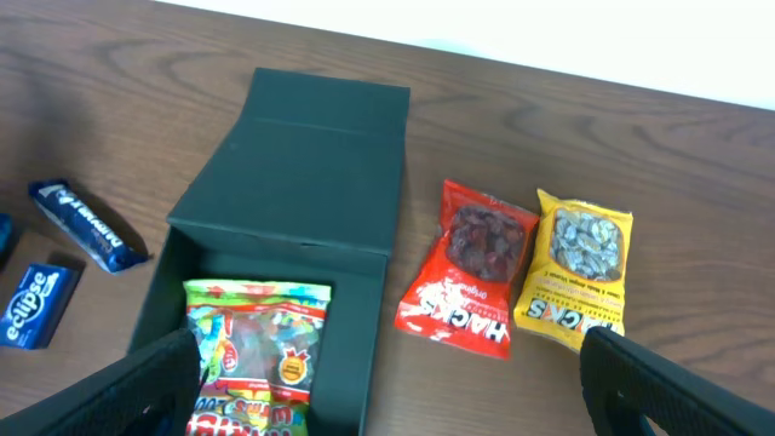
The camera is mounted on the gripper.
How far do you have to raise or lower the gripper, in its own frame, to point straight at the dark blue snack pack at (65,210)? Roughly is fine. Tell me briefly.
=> Move the gripper 0.09 meters down.
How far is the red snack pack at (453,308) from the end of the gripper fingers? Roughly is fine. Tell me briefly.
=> Around 0.31 meters to the red snack pack at (453,308).
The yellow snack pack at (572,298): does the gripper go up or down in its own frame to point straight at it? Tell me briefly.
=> It's down.
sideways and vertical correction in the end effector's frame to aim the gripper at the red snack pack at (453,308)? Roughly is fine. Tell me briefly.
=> Go 0.07 meters to the right and 0.17 meters down.
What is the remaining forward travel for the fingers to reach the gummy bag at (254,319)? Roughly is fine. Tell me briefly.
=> Still 0.22 meters.
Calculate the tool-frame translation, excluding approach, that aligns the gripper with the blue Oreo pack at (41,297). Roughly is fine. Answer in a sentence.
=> The gripper should go 0.33 meters to the left and 0.15 meters down.
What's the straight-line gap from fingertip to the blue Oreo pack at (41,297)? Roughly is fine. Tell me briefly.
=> 0.43 meters.
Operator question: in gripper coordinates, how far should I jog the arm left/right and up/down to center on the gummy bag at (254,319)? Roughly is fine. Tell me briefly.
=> Move 0.12 meters to the left and 0.17 meters down.
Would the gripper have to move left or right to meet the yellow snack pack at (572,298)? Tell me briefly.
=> For the yellow snack pack at (572,298), it's right.
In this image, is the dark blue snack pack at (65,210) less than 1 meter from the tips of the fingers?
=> Yes
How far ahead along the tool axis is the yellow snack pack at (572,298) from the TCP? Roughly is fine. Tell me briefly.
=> That'd be 0.25 meters.
